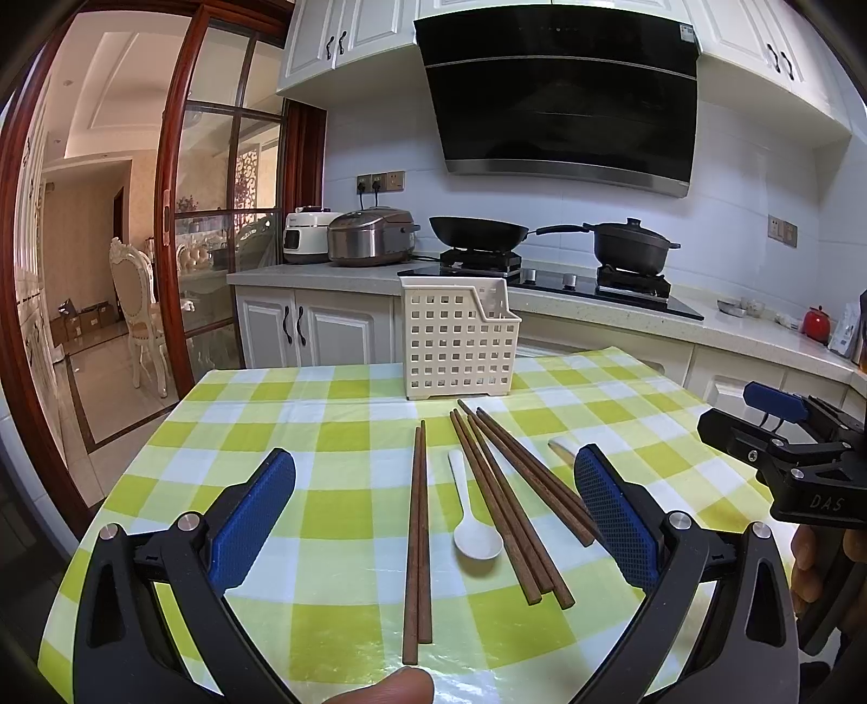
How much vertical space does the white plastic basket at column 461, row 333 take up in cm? 14.6
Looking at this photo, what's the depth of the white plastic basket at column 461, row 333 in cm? 39.7
